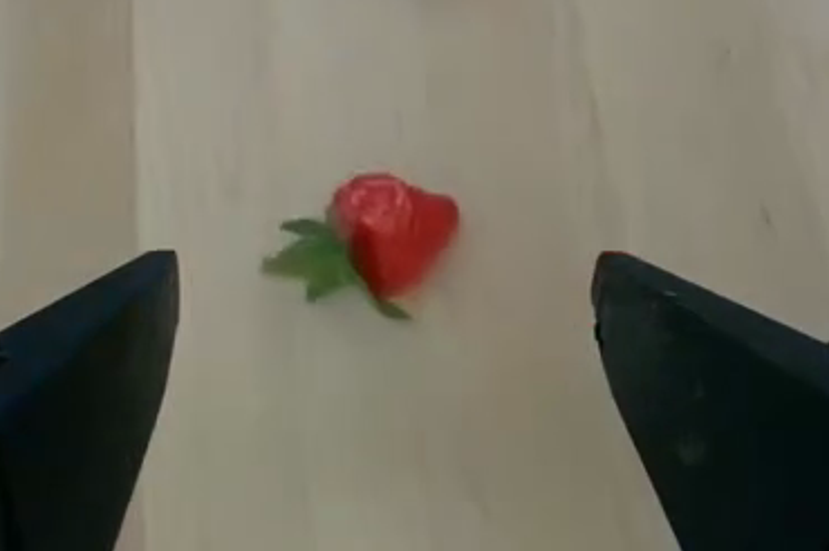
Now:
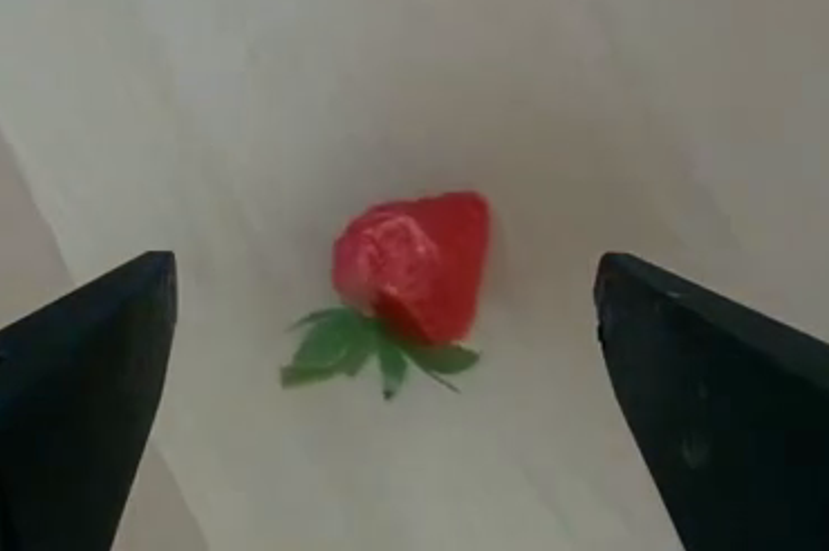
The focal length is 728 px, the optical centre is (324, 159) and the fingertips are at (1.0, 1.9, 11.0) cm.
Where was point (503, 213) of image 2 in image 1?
[469, 221]
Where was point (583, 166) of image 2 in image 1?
[540, 210]
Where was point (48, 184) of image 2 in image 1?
[150, 99]
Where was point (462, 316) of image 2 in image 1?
[410, 280]
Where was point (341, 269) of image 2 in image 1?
[338, 198]
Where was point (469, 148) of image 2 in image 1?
[460, 166]
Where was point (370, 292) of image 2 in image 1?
[352, 218]
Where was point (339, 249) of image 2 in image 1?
[341, 189]
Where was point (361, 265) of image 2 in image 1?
[353, 200]
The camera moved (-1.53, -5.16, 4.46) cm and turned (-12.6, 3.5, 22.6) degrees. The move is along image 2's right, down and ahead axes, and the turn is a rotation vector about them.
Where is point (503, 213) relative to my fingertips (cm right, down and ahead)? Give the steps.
Same point in image 1: (469, 221)
Lens distortion: small
With the camera's turn undone = (469, 221) rotated by (12.6, -3.5, -22.6) degrees = (407, 12)
Disparity in y = 12 - 213 = -201 px
Pixels from centre = 12 - 159 = -147 px
Depth = (focal length * move down - pixels from centre * move ahead) / disparity = (728 * (-5.16) - (-147) * 4.46) / (-201) = (-3756.48 - (-655.62)) / (-201) = -3100.86 / (-201) = 15.4 cm
Right of the camera = (x - centre x) * depth / focal length = (503 - 324) * 15.4 / 728 = 3.8 cm
Down from the camera = (y - centre y) * depth / focal length = (213 - 159) * 15.4 / 728 = 1.1 cm
Offset = (right, down, depth) - fingertips = (3.8, 1.1, 15.4) - (1.0, 1.9, 11.0) = (2.8, -0.8, 4.4) cm
If I closed now, would that point be between the fingertips? no
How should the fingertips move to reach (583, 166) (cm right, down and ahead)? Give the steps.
Same point in image 1: (540, 210)
Lens distortion: small
With the camera's turn undone = (540, 210) rotated by (12.6, -3.5, -22.6) degrees = (469, -26)
Disparity in y = -26 - 166 = -192 px
Pixels from centre = -26 - 159 = -185 px
Depth = (focal length * move down - pixels from centre * move ahead) / disparity = (728 * (-5.16) - (-185) * 4.46) / (-192) = (-3756.48 - (-825.1)) / (-192) = -2931.38 / (-192) = 15.3 cm
Right of the camera = (x - centre x) * depth / focal length = (583 - 324) * 15.3 / 728 = 5.4 cm
Down from the camera = (y - centre y) * depth / focal length = (166 - 159) * 15.3 / 728 = 0.1 cm
Offset = (right, down, depth) - fingertips = (5.4, 0.1, 15.3) - (1.0, 1.9, 11.0) = (4.4, -1.8, 4.3) cm
If I closed now, would that point be between the fingertips? no
